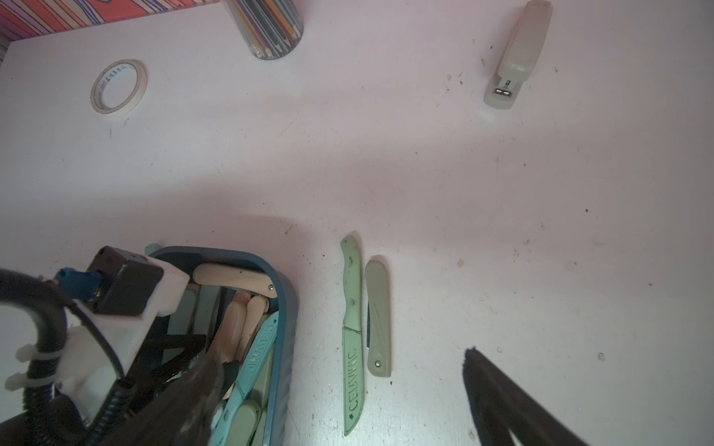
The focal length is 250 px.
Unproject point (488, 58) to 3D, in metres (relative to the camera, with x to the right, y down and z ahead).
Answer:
(0.173, -0.188, 0.307)

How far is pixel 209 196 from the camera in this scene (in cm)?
32.1

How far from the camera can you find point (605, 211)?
24.1 centimetres

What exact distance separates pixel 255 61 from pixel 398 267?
0.339m

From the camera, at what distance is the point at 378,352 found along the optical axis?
9.30 inches

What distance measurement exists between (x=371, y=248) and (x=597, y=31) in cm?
35.8

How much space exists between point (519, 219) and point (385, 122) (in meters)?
0.178

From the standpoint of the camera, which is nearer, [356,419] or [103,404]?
[103,404]

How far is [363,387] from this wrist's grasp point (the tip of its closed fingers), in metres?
0.168

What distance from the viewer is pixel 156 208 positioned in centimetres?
33.1

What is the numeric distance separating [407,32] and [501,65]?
143 mm

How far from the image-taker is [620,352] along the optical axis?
21.2 cm

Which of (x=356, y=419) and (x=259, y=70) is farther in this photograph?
(x=259, y=70)

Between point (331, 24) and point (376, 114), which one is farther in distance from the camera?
point (331, 24)

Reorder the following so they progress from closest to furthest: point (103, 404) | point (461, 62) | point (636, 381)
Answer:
point (103, 404)
point (636, 381)
point (461, 62)

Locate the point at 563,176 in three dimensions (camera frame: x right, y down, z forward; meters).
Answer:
(0.221, -0.044, 0.256)

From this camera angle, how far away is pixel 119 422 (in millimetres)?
162

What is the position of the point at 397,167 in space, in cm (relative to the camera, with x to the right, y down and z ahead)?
(5.7, -5.9, 28.9)

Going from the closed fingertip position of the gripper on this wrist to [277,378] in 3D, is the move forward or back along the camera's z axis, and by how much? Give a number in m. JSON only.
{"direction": "forward", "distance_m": 0.105}

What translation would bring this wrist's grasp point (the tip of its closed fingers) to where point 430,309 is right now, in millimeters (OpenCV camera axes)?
(79, 27, 148)

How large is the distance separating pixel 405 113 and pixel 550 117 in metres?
0.157

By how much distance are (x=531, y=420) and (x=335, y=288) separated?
0.690 feet

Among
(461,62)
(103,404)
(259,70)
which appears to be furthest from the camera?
(259,70)

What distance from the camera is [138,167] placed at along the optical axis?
35.2 cm

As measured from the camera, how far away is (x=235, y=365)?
9.83 inches

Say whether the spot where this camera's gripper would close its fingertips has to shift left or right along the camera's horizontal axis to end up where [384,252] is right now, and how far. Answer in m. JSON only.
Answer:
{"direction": "right", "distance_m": 0.038}

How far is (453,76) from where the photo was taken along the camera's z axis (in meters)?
0.309
